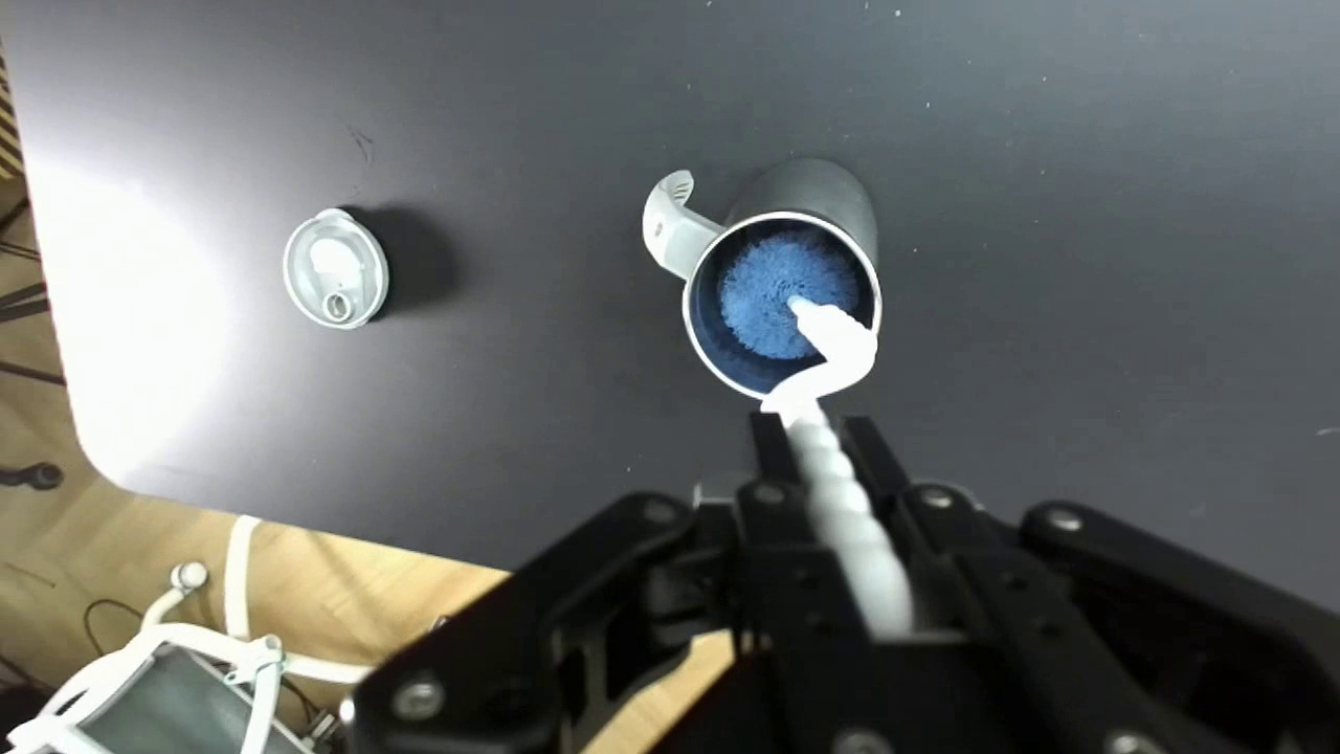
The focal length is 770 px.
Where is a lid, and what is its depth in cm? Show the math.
Pixel: (337, 275)
Opposite edges: (294, 230), (375, 311)
Apparent span = √((375 - 294)² + (311 - 230)²) = 115 px
Physical span ≈ 8.9 cm
Distance = focal length × physical span / apparent span = 770 × 8.9 / 115 = 59.6 cm
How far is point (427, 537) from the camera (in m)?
0.70
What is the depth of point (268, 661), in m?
1.30
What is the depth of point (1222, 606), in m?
0.10
